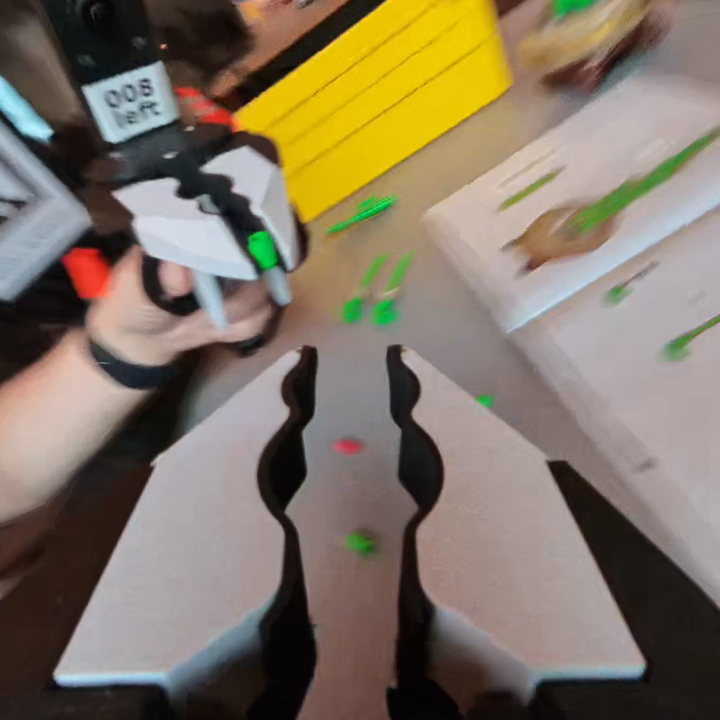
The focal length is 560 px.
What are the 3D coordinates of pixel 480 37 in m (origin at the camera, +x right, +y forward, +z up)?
(0.108, 0.525, 0.282)

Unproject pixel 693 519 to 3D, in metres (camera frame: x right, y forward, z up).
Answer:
(0.109, 0.180, -0.053)

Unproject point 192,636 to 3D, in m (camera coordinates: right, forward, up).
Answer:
(-0.020, 0.065, -0.033)

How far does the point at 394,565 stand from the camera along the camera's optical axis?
228mm

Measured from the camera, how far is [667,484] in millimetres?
193

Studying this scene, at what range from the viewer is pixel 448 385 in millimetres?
116

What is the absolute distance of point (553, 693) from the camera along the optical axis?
60 millimetres

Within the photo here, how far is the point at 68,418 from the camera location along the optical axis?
39.4 cm

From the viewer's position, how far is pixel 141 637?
2.56 inches

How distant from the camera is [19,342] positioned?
1964mm

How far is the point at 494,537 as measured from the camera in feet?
0.259

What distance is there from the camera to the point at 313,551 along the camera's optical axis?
258 mm
